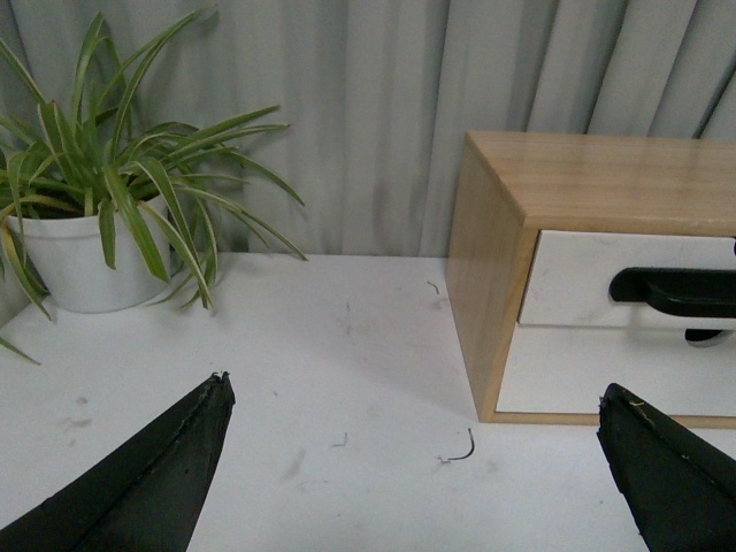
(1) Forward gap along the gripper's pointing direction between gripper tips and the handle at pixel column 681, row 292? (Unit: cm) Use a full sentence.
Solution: Along the tool axis, the handle at pixel column 681, row 292 sits beyond the tool tip by 19.9 cm.
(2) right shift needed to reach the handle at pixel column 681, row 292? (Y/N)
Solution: Y
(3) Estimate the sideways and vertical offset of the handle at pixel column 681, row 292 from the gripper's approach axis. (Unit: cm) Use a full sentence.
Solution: The sideways and vertical offset from the gripper's axis to the handle at pixel column 681, row 292 is 21.5 cm to the right and 9.9 cm down.
